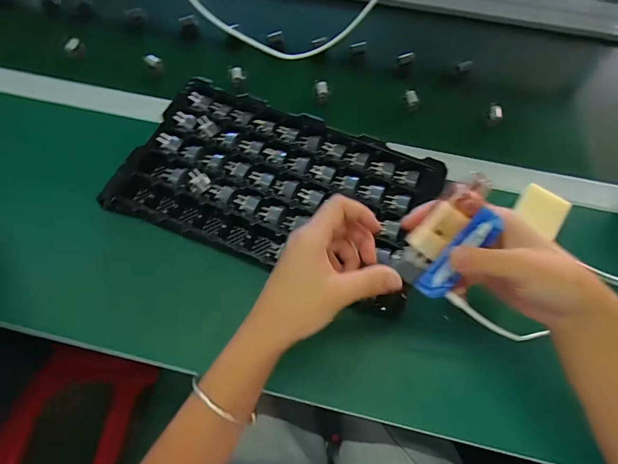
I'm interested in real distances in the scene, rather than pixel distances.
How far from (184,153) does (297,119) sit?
151mm

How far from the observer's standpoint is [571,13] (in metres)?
0.638

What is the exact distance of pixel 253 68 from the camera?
1.847ft

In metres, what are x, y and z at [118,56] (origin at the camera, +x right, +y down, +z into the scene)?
(-0.299, -0.274, 0.586)

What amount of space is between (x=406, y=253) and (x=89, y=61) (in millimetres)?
575

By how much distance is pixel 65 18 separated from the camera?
615 millimetres

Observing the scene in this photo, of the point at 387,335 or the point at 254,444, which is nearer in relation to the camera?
the point at 387,335

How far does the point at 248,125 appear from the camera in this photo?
49.1 centimetres

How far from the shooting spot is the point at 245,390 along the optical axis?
29.0 centimetres

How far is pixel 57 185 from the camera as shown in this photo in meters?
0.504

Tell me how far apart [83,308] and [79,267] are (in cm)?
5.7

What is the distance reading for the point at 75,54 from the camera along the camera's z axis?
1.894 ft

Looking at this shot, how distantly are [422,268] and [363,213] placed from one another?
0.215 ft

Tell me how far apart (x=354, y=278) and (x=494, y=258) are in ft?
0.336

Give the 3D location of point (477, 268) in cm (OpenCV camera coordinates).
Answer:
(12.4, 2.7, 27.5)

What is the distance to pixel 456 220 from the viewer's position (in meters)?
0.279

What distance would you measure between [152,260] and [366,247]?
1.345 ft

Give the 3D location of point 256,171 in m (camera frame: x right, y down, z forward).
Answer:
(-0.065, -0.074, 0.460)

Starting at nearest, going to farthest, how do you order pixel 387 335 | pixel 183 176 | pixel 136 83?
pixel 387 335
pixel 183 176
pixel 136 83

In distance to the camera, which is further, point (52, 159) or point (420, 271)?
point (52, 159)

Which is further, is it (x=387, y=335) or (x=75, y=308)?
(x=75, y=308)

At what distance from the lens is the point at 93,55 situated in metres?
0.581

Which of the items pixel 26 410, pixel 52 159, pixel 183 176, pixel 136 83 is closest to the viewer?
pixel 183 176
